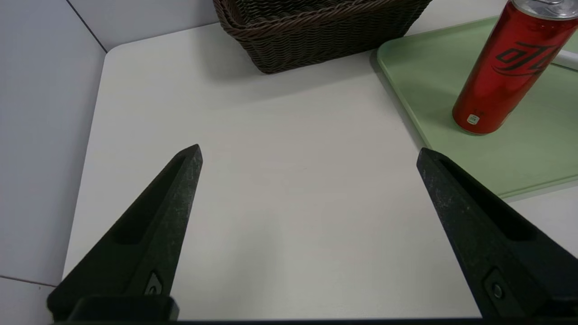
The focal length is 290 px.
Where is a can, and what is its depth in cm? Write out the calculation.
Position in the image: (505, 72)
Edge pixels: (487, 39), (538, 78)
Size in pixels = √((538 − 487)² + (78 − 39)²) = 64 px
True size ≈ 5.9 cm
Distance = focal length × true size ÷ size in pixels = 290 × 5.9 ÷ 64 = 26.7 cm
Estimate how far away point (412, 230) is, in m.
0.295
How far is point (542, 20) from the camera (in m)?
0.224
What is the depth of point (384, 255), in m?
0.286
